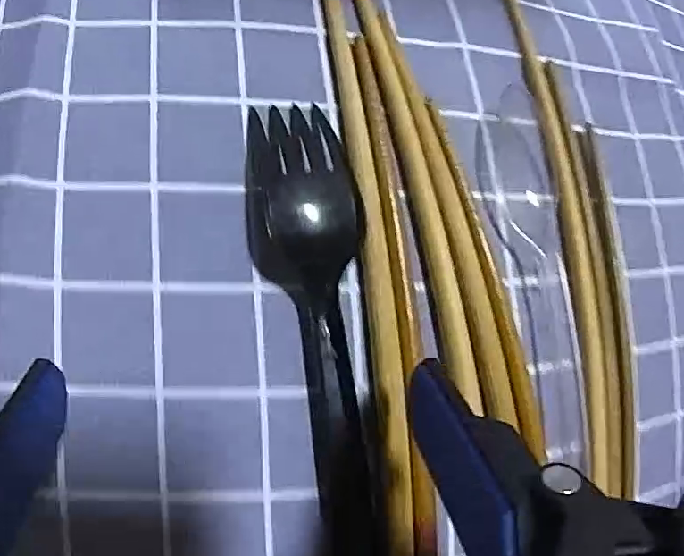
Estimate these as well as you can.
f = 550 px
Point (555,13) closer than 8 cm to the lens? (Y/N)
N
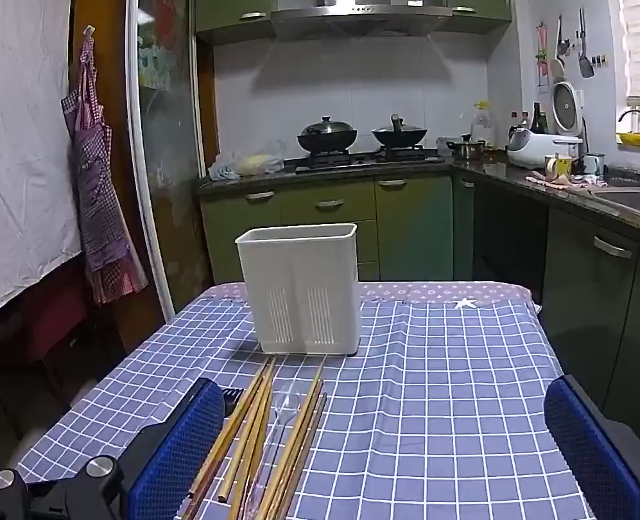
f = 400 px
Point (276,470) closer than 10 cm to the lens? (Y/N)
N
